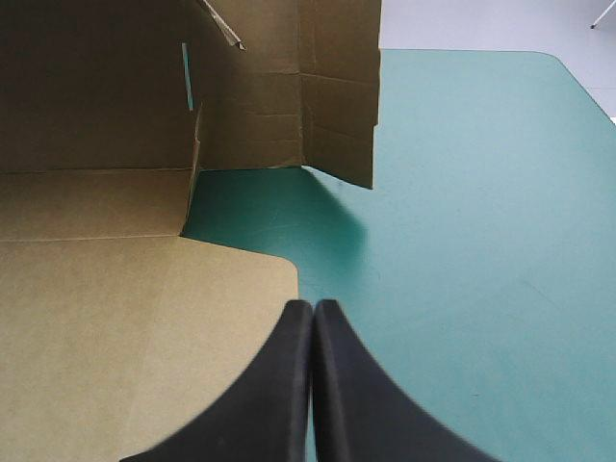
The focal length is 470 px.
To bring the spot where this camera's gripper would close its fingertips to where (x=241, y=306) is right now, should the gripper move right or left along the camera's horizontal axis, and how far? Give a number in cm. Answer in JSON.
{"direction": "left", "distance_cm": 4.8}

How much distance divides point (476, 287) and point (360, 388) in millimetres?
304

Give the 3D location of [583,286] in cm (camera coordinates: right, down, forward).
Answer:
(20.9, 5.9, 36.3)

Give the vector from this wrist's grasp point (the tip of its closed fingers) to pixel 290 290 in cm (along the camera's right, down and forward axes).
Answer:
(-1.3, 2.7, 22.4)

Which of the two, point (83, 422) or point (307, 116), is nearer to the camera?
point (83, 422)

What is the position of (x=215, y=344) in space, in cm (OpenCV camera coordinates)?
(-6.0, 8.9, 31.1)

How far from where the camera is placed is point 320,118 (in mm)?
421

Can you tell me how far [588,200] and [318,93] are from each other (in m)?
0.27

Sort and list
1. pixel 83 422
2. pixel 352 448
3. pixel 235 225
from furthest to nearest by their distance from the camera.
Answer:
pixel 235 225 > pixel 83 422 > pixel 352 448

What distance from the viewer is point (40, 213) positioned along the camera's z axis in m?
0.40

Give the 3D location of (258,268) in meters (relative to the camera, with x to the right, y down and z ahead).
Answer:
(-0.037, 0.046, 0.363)

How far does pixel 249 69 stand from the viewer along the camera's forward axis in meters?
0.40

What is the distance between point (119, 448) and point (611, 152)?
524 mm

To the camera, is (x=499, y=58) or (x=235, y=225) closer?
(x=235, y=225)

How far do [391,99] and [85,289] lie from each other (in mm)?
406

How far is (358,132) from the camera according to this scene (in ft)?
1.29

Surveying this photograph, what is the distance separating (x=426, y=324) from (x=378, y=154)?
0.21 metres

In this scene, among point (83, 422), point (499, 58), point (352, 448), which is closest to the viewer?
point (352, 448)

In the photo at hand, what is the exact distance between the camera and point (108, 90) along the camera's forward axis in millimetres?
404

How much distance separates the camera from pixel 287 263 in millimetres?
367

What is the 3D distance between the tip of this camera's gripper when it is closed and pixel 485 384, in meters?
0.22

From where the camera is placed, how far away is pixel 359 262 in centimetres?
37.1

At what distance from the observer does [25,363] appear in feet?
0.98

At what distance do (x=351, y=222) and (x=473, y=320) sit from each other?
125 mm

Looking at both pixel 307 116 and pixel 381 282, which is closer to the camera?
pixel 381 282

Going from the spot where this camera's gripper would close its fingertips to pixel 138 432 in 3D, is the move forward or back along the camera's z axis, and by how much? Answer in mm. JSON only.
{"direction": "forward", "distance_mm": 145}

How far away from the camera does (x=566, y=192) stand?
451 mm
